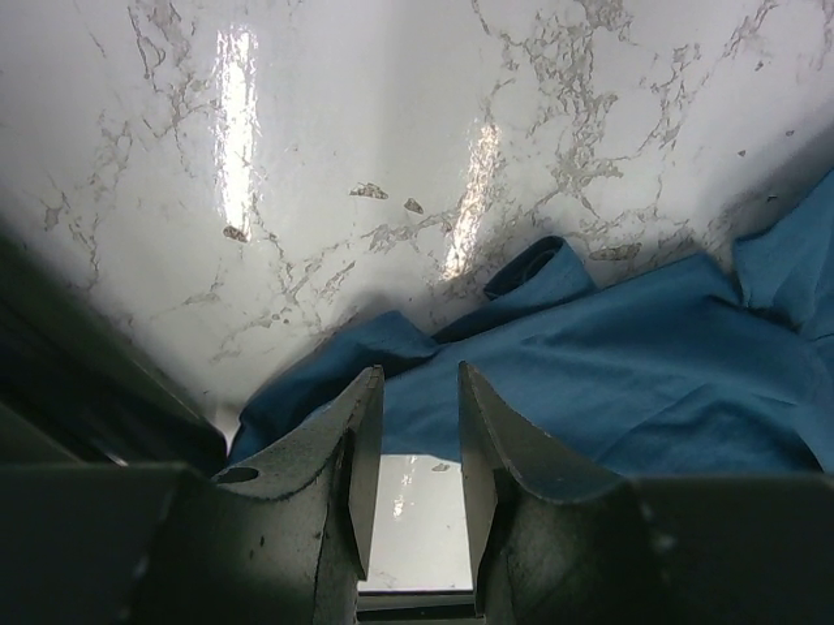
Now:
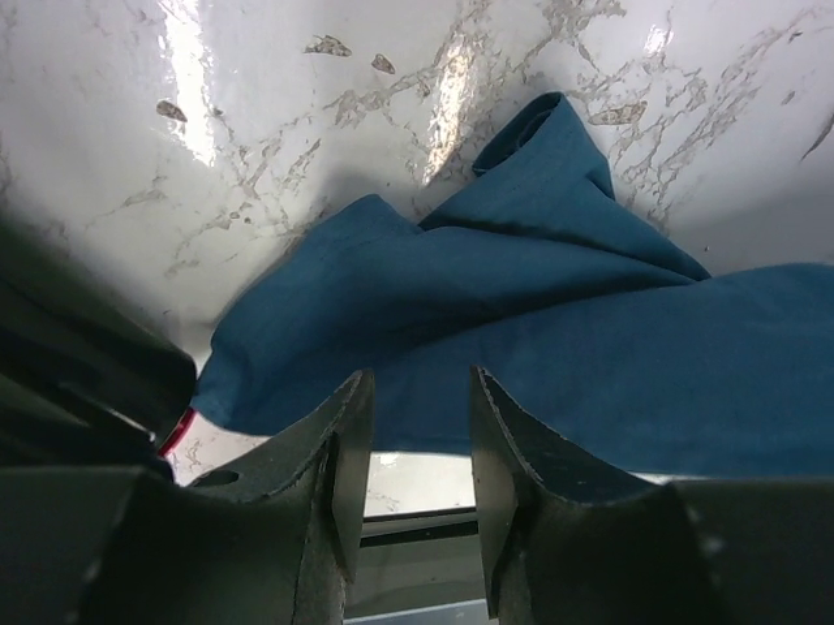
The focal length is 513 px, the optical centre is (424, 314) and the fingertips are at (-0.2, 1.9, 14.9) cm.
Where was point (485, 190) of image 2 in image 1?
[495, 308]
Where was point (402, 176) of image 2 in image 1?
[422, 293]
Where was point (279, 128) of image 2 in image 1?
[321, 250]
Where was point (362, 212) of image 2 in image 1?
[385, 326]
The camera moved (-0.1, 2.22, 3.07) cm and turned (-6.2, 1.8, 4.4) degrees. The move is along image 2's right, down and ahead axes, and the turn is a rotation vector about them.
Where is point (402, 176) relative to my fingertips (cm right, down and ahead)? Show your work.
Same point in image 1: (422, 293)
Lens distortion: small
Corrected for the turn = (422, 293) rotated by (6.2, -1.8, -4.4) degrees = (402, 238)
Disparity in y = 238 - 176 = 62 px
Pixels from centre = 238 - 314 = -76 px
Depth = (focal length · move down - pixels from centre · move ahead) / disparity = (513 · 2.22 - (-76) · 3.07) / 62 = (1138.86 - (-233.32)) / 62 = 1372.18 / 62 = 22.1 cm
Right of the camera = (x - centre x) · depth / focal length = (402 - 424) · 22.1 / 513 = -0.9 cm
Down from the camera = (y - centre y) · depth / focal length = (176 - 314) · 22.1 / 513 = -5.9 cm
Offset = (right, down, depth) - fingertips = (-0.9, -5.9, 22.1) - (-0.2, 1.9, 14.9) = (-0.7, -7.8, 7.2) cm
Would the fingertips close on that exact spot? no
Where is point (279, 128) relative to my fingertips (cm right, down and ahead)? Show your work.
Same point in image 1: (321, 250)
Lens distortion: small
Corrected for the turn = (321, 250) rotated by (6.2, -1.8, -4.4) degrees = (295, 201)
Disparity in y = 201 - 128 = 73 px
Pixels from centre = 201 - 314 = -113 px
Depth = (focal length · move down - pixels from centre · move ahead) / disparity = (513 · 2.22 - (-113) · 3.07) / 73 = (1138.86 - (-346.91)) / 73 = 1485.77 / 73 = 20.4 cm
Right of the camera = (x - centre x) · depth / focal length = (279 - 424) · 20.4 / 513 = -5.8 cm
Down from the camera = (y - centre y) · depth / focal length = (128 - 314) · 20.4 / 513 = -7.4 cm
Offset = (right, down, depth) - fingertips = (-5.8, -7.4, 20.4) - (-0.2, 1.9, 14.9) = (-5.6, -9.3, 5.5) cm
Would the fingertips close on that exact spot? no
